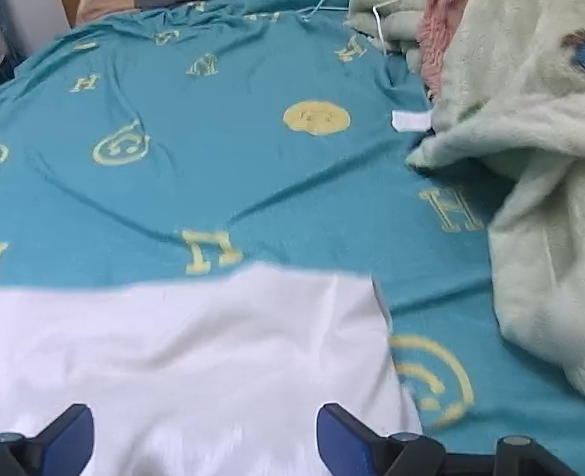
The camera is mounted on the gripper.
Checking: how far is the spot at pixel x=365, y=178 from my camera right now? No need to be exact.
It's 17 in away.
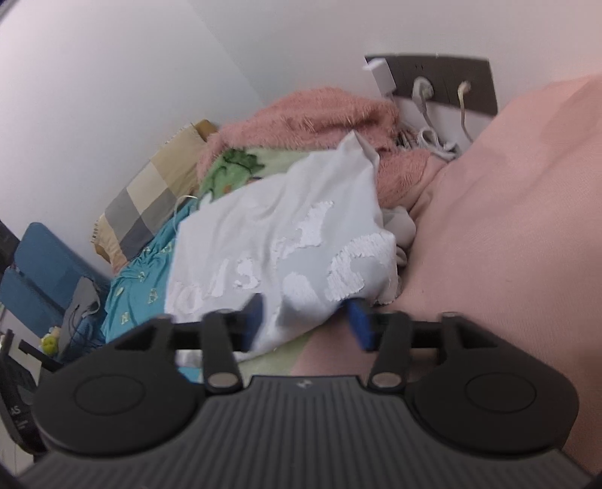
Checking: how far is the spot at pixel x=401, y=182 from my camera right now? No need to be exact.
It's 13 in away.
